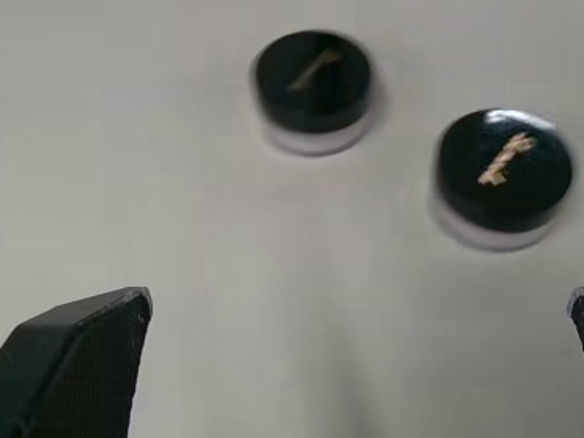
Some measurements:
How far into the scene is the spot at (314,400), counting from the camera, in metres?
0.213 metres

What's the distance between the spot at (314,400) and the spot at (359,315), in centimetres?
3.7 centimetres

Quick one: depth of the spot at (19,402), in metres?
0.062 metres

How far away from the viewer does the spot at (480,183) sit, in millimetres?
238 millimetres

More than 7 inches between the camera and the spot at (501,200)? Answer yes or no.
yes

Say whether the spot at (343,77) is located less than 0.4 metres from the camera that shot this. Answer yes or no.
yes

